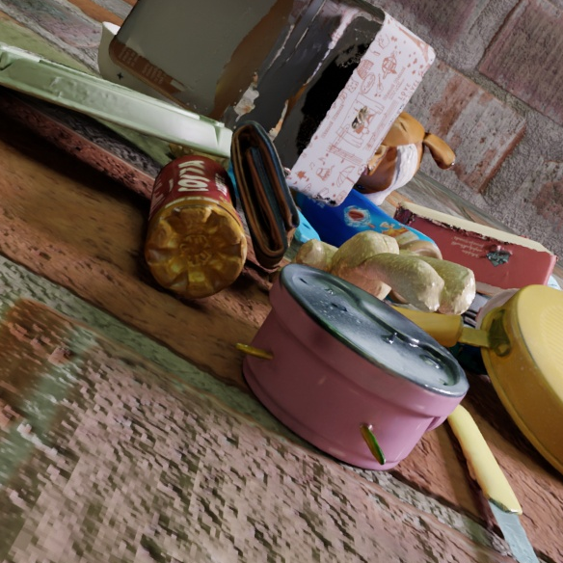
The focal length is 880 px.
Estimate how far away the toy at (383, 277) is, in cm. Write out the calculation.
Endpoints: (305, 242), (469, 306)
Actual size ≈ 11.5 cm
Size in pixels = √((469 - 305)² + (306 - 242)²) = 176 px
Depth = focal length · actual size / size in pixels = 880 · 11.5 / 176 = 57.5 cm
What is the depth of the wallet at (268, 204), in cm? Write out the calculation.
Endpoints: (242, 124), (281, 260)
Actual size ≈ 9.9 cm
Size in pixels = √((281 - 242)² + (260 - 124)²) = 141 px
Depth = focal length · actual size / size in pixels = 880 · 9.9 / 141 = 61.8 cm
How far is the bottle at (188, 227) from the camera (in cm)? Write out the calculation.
Endpoints: (195, 154), (195, 299)
Actual size ≈ 9.4 cm
Size in pixels = 299 - 154 = 145 px
Depth = focal length · actual size / size in pixels = 880 · 9.4 / 145 = 57.0 cm
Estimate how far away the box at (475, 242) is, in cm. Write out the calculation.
Endpoints: (394, 217), (553, 270)
Actual size ≈ 17.6 cm
Size in pixels = √((553 - 394)² + (270 - 217)²) = 168 px
Depth = focal length · actual size / size in pixels = 880 · 17.6 / 168 = 92.2 cm
